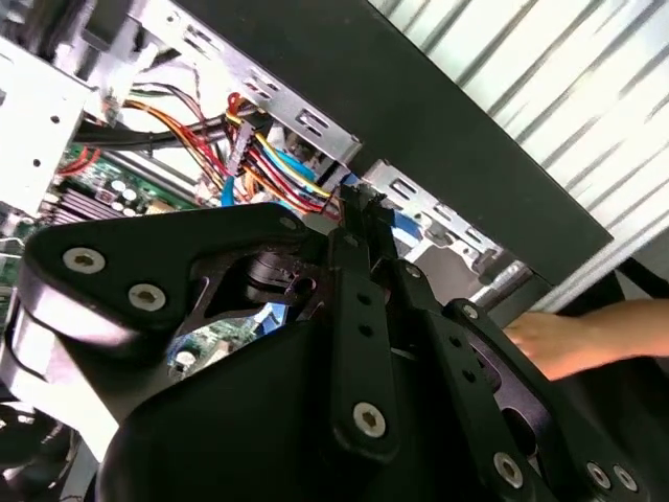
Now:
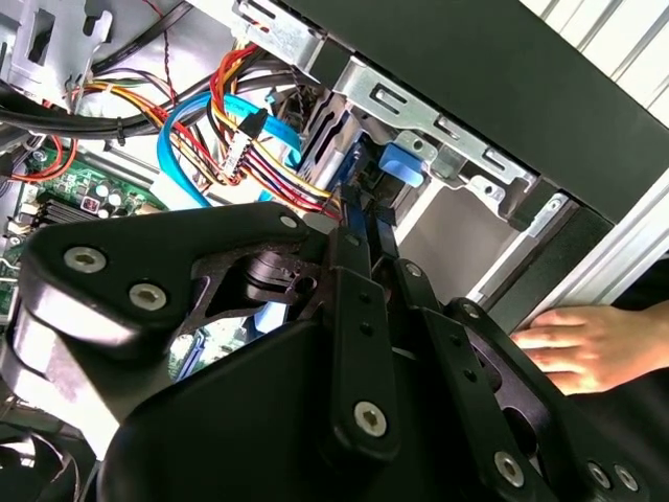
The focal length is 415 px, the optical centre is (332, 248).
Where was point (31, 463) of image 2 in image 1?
[28, 420]
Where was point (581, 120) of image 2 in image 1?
[542, 217]
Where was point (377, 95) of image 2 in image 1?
[395, 185]
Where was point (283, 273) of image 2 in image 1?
moved
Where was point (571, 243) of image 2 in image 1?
[522, 298]
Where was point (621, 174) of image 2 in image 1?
[565, 254]
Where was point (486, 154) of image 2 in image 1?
[468, 230]
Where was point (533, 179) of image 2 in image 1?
[501, 249]
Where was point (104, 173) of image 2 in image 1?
[121, 168]
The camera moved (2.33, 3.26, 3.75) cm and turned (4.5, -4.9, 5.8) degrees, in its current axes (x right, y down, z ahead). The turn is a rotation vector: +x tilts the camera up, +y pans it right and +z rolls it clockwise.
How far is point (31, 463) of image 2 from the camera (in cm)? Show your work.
In image 1: (28, 420)
Lens distortion: small
Without the rotation = (28, 420) rotated by (-4.5, 4.9, -5.8) degrees = (89, 477)
Shift in x = 89 − 31 = 58 px
Pixels from centre = 89 − 332 = -243 px
Depth = (focal length × move right − pixels from centre × move ahead) ÷ shift = (415 × 2.33 − (-243) × 3.75) ÷ 58 = (966.95 − (-911.25)) ÷ 58 = 1878.2 ÷ 58 = 32.4 cm
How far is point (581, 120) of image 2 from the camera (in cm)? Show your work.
In image 1: (542, 217)
Lens distortion: small
Without the rotation = (542, 217) rotated by (-4.5, 4.9, -5.8) degrees = (585, 225)
Shift in y = 225 − 120 = 105 px
Pixels from centre = 225 − 248 = -23 px
Depth = (focal length × move down − pixels from centre × move ahead) ÷ shift = (415 × 3.26 − (-23) × 3.75) ÷ 105 = (1352.9 − (-86.25)) ÷ 105 = 1439.15 ÷ 105 = 13.7 cm
